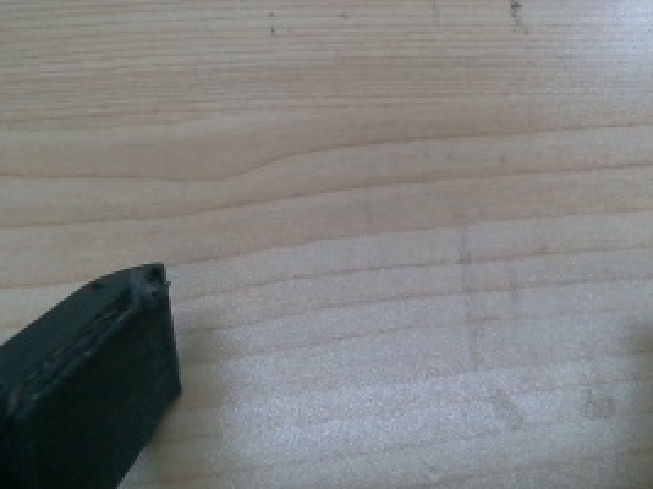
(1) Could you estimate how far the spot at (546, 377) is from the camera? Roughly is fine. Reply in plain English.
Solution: The spot at (546, 377) sits about 11 cm away.
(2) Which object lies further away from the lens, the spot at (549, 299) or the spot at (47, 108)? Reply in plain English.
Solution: The spot at (47, 108).
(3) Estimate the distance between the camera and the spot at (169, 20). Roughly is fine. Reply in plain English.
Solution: Close to 17 cm.
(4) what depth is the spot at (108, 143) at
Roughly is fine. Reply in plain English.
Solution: It's roughly 15 cm from the lens.
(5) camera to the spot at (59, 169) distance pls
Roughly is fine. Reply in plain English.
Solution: Estimated at 15 cm.
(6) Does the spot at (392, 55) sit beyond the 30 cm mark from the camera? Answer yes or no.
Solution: No
